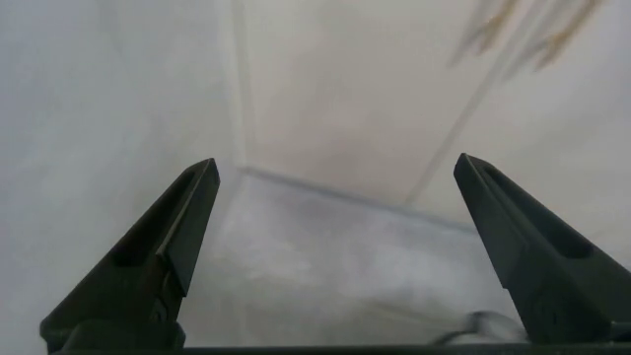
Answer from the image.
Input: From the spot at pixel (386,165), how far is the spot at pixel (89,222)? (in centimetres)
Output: 52.9
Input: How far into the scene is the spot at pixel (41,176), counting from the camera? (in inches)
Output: 11.3
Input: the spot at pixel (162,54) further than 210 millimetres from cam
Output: Yes.
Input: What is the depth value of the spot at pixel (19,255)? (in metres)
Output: 0.289
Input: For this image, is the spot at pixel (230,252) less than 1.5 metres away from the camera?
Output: Yes.
